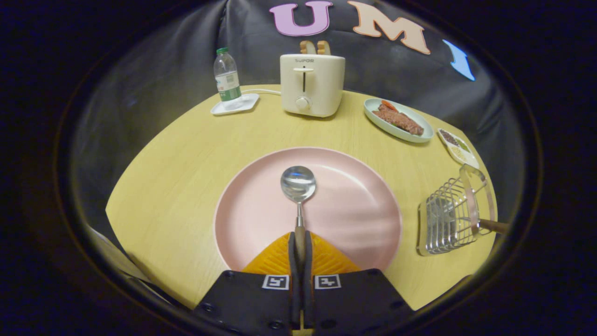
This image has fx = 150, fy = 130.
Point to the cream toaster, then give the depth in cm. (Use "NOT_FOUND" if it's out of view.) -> (311,84), 24.8cm
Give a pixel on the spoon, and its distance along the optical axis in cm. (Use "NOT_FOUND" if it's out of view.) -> (298,186), 18.9cm
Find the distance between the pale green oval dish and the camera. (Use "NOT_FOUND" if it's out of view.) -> 27.2cm.
